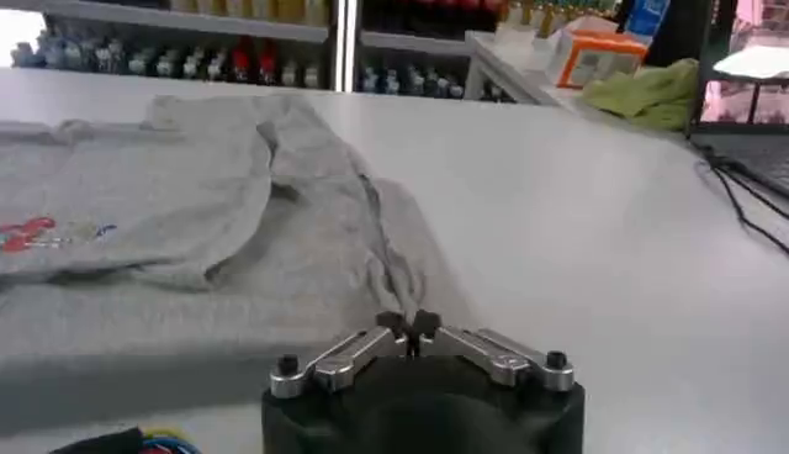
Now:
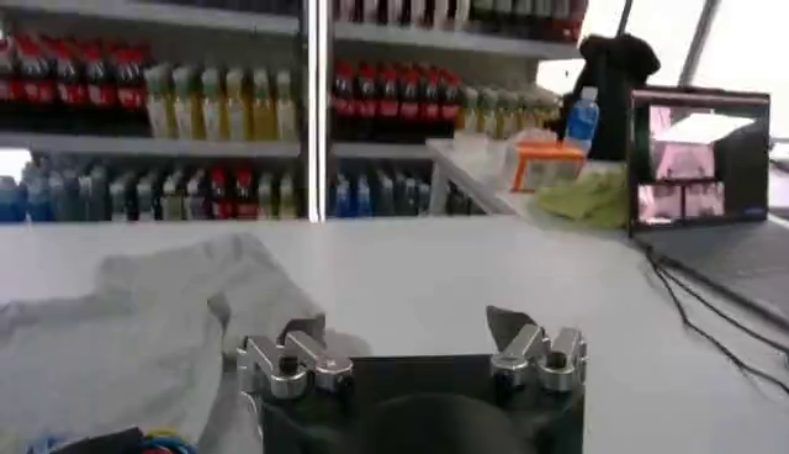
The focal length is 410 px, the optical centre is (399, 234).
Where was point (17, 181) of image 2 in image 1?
[34, 50]
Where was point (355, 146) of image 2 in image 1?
[386, 36]
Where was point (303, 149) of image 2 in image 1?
[331, 35]
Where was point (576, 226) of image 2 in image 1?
[626, 124]
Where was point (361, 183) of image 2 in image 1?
[390, 78]
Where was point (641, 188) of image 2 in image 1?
[710, 86]
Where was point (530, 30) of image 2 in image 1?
out of view
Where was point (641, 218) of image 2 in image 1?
[703, 119]
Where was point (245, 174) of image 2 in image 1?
[269, 60]
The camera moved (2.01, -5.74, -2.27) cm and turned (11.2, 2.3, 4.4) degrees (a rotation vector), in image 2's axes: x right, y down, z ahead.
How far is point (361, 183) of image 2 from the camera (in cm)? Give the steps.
In image 1: (390, 78)
Lens distortion: small
With the camera's turn undone = (390, 78) rotated by (-11.2, -2.3, -4.4) degrees = (366, 166)
Parallax in y = 166 - 183 = -17 px
Pixels from centre = 166 - 234 = -68 px
Depth = (focal length * move down - pixels from centre * move ahead) / parallax = (410 * (-5.74) - (-68) * (-2.27)) / (-17) = (-2353.4 - 154.36) / (-17) = -2507.76 / (-17) = 147.5 cm
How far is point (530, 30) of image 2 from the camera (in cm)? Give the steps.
In image 1: out of view, so can't triangulate
Depth by eye ≈ 139.8 cm
